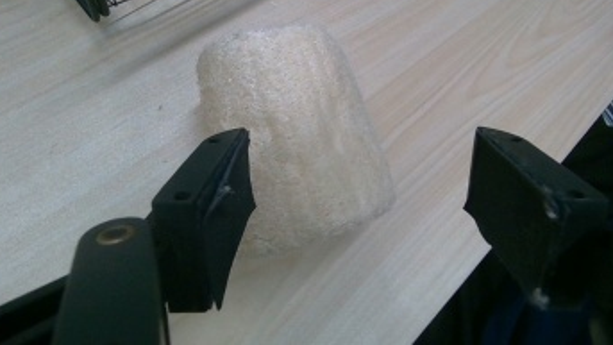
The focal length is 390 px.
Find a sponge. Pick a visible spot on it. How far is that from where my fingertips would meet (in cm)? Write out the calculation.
Where the fingertips would meet: pixel (358, 152), depth ≈ 11.2 cm
Sponge: pixel (302, 134), depth ≈ 12.7 cm
Forward = object depth - fingertip depth = 12.7 - 11.2 = 1.5 cm
Right of the fingertips ≈ -1.7 cm
Down from the fingertips ≈ -0.5 cm
Straight-line distance = √(forward² + right² + down²) = √(1.5² + (-1.7)² + (-0.5)²) = 2.3 cm
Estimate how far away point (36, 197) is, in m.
0.148
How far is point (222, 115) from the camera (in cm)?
13.4
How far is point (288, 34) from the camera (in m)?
0.138
